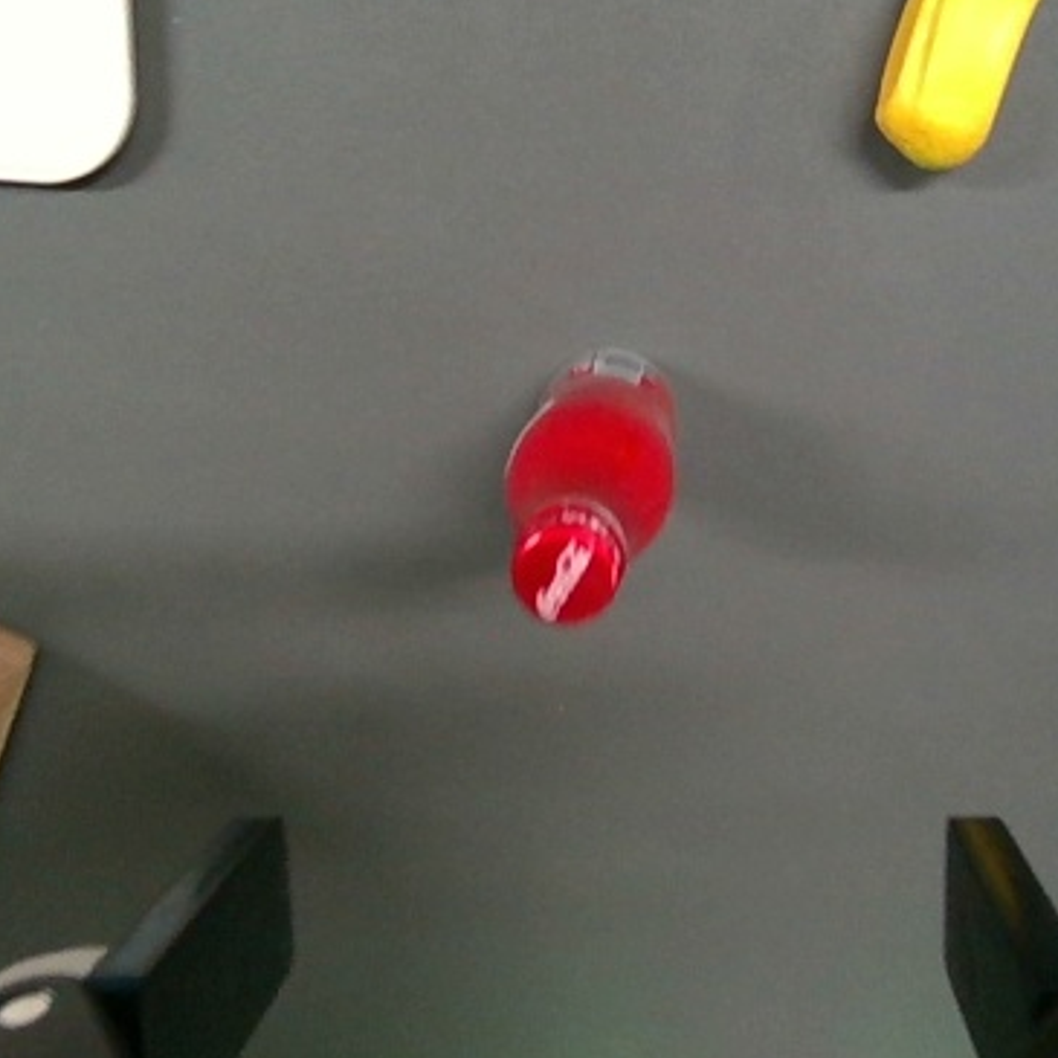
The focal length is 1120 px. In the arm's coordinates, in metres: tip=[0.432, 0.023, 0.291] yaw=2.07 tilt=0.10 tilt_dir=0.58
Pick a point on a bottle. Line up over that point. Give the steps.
Bottle: pixel (589, 488)
Going straight down, the gripper lands at: (633, 553)
Error right in the picture ≈ -0.012 m
Error up in the picture ≈ 0.012 m
Picture right, in the arm's axes = (cos(yaw), sin(yaw)) = (cos(2.07), sin(2.07)) = (-0.479, 0.878)
Picture up, in the arm's axes = (-sin(yaw), cos(yaw)) = (-0.878, -0.479)
Move = error right · picture right + error up · picture up = -0.012 · (-0.479, 0.878) + 0.012 · (-0.878, -0.479) = (-0.005, -0.016) m
New position = tip + move = (0.432, 0.023) + (-0.005, -0.016) = (0.427, 0.007) m
Length of the move = √((-0.005)² + (-0.016)²) = 0.017 m
Lined up before moving (within 0.02 m)? 0.017 < 0.02, so yes
